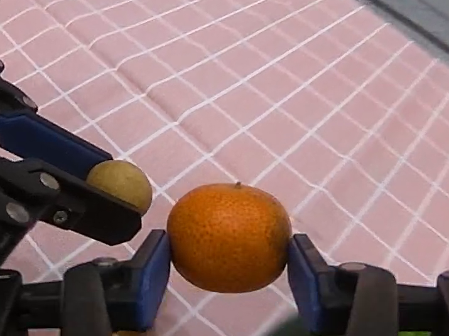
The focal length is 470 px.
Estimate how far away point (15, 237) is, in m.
0.105
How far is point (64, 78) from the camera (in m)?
0.368
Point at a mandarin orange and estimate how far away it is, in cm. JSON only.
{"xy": [230, 239], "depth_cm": 13.8}
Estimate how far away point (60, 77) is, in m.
0.367
